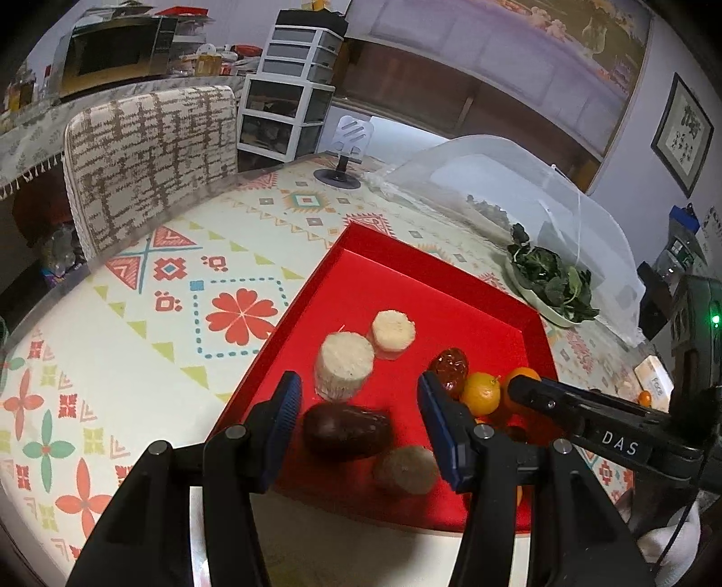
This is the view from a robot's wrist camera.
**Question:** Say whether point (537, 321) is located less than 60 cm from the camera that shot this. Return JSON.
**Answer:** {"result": true}

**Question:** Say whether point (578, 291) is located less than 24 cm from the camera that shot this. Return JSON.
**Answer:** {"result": false}

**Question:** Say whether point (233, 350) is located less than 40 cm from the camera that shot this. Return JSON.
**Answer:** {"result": true}

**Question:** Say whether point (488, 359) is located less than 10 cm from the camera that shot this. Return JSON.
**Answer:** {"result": false}

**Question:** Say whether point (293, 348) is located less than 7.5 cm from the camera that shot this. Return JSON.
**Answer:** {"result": false}

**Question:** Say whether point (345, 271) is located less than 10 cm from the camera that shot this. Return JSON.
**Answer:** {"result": false}

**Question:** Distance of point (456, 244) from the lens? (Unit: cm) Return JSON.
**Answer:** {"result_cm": 40}

